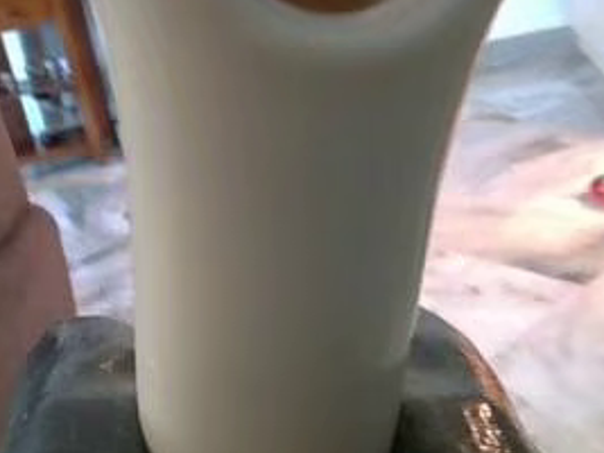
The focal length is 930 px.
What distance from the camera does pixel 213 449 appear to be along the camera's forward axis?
0.065 meters

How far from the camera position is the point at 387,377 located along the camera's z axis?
65 mm

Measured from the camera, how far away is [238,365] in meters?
0.062

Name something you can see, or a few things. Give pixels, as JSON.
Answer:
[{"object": "handle", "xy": [288, 214]}]

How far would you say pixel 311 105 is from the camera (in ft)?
0.252
